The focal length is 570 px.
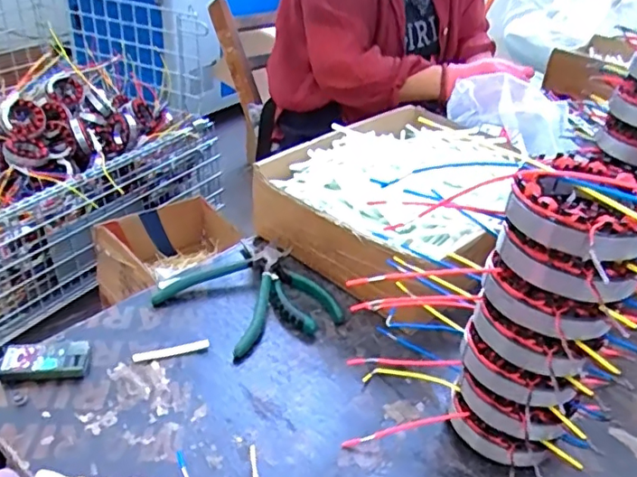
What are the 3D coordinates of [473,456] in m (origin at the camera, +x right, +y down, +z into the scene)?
(0.121, 0.171, 0.452)

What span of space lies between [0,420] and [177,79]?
1139mm

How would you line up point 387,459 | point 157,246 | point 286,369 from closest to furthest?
point 387,459 < point 286,369 < point 157,246

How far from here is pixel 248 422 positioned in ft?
1.498

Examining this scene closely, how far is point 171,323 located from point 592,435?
381mm

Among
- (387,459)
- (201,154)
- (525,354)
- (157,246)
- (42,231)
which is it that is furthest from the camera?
(201,154)

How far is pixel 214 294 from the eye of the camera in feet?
1.934

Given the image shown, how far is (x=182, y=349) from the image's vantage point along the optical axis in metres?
0.512

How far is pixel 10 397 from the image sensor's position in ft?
1.507

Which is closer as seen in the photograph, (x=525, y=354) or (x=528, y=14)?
(x=525, y=354)

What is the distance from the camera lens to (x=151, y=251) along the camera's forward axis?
1.235m

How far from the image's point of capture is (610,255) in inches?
12.85

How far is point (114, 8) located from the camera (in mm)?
1406

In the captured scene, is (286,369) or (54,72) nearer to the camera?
(286,369)

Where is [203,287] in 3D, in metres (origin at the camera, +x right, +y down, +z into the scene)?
(-0.119, 0.051, 0.586)

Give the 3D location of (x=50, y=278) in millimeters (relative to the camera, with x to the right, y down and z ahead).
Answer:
(-559, 84, 1171)

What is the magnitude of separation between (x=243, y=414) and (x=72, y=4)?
1.567 m

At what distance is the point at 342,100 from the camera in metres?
1.002

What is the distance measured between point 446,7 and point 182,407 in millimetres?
905

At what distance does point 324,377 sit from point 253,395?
0.218 feet

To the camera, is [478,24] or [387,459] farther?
[478,24]

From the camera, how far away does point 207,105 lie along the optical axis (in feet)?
7.017

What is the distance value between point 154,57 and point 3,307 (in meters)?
0.737
